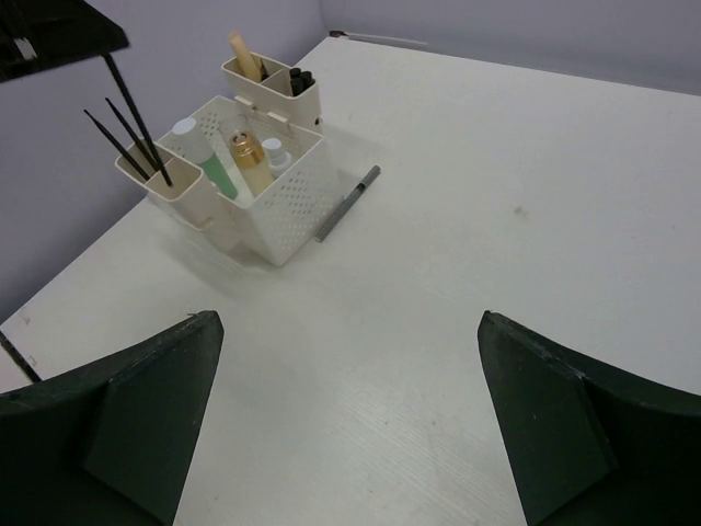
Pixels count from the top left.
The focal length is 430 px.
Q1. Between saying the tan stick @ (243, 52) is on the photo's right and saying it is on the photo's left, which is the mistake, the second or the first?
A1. the first

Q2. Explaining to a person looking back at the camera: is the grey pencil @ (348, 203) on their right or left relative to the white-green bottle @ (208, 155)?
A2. left

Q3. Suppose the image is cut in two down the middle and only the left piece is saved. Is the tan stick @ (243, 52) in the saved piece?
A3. yes

